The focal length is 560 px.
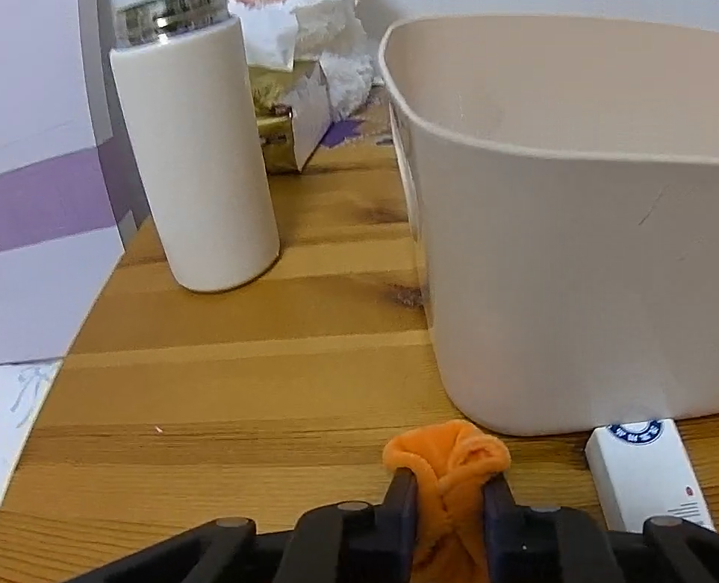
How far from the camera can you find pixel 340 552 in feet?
0.27

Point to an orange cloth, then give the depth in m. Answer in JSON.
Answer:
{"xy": [452, 509], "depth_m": 0.129}

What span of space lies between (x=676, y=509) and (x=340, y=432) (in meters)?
0.13

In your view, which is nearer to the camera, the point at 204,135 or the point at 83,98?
the point at 204,135

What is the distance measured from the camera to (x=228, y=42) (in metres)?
0.23

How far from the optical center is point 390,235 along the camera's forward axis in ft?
1.05

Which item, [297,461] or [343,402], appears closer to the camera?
[297,461]

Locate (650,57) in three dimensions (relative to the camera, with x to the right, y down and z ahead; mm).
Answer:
(165, -144, 277)

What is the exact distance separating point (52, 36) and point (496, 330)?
56.4 cm

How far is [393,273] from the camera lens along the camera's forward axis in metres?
0.29

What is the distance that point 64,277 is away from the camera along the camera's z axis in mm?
603

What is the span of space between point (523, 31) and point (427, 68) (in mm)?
58

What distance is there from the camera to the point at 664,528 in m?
0.08

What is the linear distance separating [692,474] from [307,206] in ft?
0.91

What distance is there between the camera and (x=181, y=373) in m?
0.25

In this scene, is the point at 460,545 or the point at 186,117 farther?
the point at 186,117

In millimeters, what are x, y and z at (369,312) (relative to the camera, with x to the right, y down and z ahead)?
(5, 10, 268)

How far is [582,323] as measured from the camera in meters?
0.15
